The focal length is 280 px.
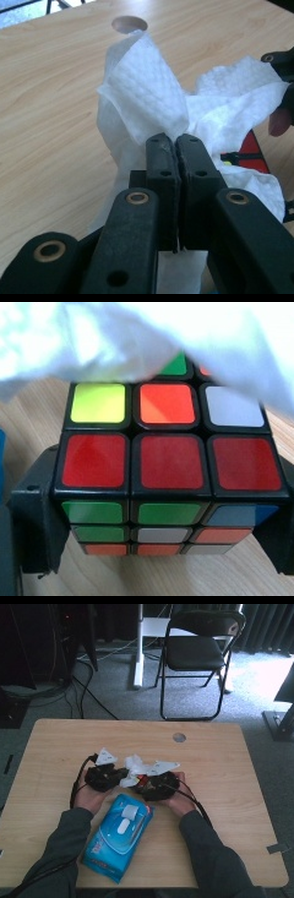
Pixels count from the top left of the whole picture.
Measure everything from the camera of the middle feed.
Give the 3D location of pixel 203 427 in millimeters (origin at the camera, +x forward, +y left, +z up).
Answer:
(79, -15, 6)

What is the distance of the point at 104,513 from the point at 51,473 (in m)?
0.018

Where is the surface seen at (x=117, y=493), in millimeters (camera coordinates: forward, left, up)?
(66, 7, -11)

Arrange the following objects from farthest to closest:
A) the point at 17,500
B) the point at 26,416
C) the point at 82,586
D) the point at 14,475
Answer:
the point at 26,416 > the point at 14,475 > the point at 82,586 > the point at 17,500

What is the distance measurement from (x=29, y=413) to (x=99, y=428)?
12.3 cm

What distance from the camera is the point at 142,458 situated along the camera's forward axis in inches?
2.84

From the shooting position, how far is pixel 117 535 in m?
0.085

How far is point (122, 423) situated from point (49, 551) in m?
0.038

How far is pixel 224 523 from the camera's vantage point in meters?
0.079

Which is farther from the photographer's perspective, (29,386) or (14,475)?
(29,386)

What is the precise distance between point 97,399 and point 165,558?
0.299ft

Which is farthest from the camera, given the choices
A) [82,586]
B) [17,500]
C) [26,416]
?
[26,416]

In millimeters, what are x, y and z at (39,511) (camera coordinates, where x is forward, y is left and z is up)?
(65, 26, -15)

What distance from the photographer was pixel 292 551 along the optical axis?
0.240 feet

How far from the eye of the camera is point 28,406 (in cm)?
18.3

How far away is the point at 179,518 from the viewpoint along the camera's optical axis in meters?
0.075

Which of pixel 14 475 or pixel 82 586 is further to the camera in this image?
pixel 14 475

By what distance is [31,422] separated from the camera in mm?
176

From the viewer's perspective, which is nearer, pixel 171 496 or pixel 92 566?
pixel 171 496

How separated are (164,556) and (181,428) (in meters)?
0.084

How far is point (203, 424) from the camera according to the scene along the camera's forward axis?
79 mm

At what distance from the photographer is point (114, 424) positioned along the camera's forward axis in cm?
7.7

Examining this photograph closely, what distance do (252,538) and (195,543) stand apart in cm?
7.0
